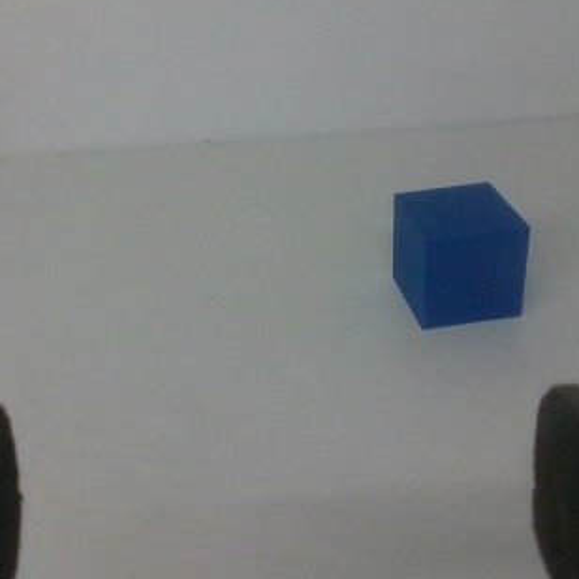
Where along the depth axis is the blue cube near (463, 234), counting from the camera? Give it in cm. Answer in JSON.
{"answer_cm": 39.3}
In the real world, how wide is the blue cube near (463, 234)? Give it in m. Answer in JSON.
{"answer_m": 0.068}
